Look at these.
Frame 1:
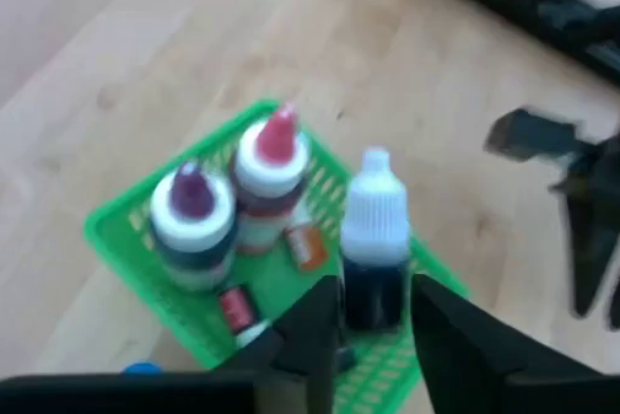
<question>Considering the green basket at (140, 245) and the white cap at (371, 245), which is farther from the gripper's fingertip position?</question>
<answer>The green basket</answer>
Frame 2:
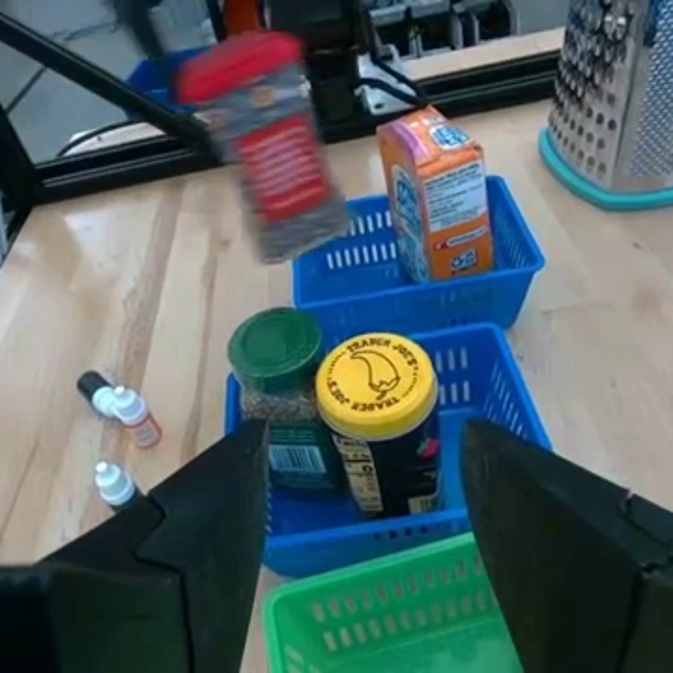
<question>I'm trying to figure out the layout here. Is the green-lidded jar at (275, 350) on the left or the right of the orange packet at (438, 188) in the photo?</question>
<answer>Left</answer>
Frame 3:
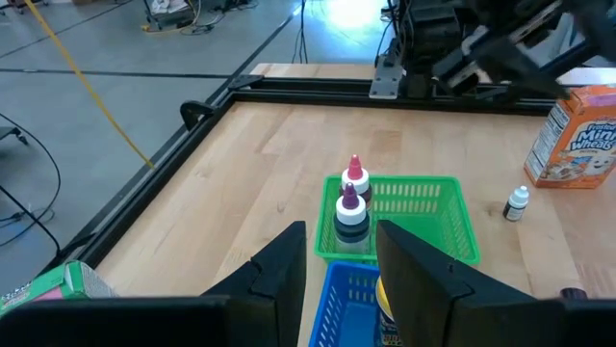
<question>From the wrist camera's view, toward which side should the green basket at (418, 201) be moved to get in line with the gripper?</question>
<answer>Left</answer>
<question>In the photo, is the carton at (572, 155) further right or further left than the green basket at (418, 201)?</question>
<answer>Right</answer>
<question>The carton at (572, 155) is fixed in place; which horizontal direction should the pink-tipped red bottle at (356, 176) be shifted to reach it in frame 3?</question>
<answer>Right</answer>
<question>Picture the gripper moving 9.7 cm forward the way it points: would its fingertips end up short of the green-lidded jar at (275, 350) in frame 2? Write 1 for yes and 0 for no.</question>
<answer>1</answer>
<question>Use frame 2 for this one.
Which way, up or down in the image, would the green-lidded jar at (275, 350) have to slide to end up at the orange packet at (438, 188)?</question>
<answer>Up</answer>
